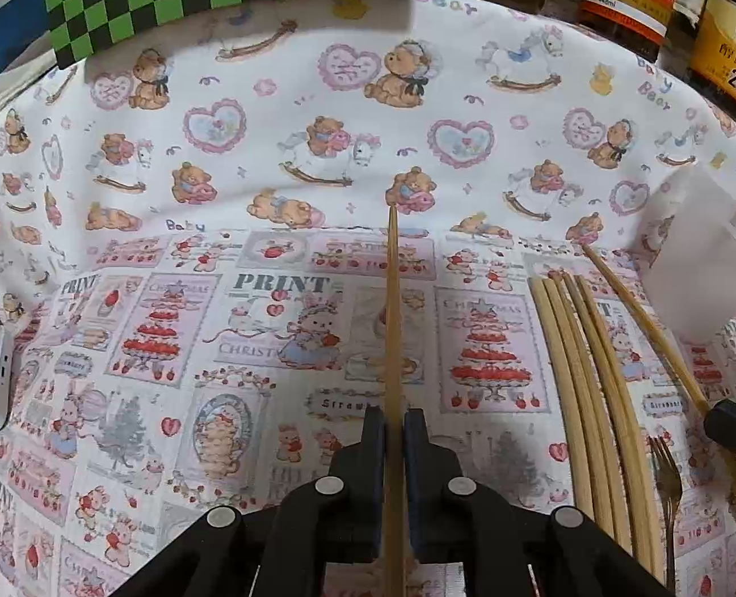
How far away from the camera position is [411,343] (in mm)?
163

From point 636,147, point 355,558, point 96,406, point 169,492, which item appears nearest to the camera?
point 355,558

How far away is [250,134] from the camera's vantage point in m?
0.164

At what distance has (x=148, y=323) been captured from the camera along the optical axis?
16.7 cm

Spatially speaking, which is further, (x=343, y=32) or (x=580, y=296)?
(x=580, y=296)

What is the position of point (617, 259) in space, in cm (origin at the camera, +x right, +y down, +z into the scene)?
(18.8, -3.4, 21.5)

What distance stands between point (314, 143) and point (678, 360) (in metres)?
0.255

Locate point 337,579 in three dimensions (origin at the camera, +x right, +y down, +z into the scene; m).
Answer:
(-0.013, 0.100, 0.094)

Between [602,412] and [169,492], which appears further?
[602,412]

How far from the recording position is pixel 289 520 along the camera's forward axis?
6.1cm

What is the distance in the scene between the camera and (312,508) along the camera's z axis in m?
0.066

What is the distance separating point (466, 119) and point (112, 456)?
0.240m

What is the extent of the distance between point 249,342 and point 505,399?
0.404 ft

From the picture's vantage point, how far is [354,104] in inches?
6.11

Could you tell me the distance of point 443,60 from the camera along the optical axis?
13.5 centimetres

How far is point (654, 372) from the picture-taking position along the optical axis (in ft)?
0.497

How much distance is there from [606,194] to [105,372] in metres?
0.322

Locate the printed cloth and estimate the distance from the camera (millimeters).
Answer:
(221, 177), 183 millimeters
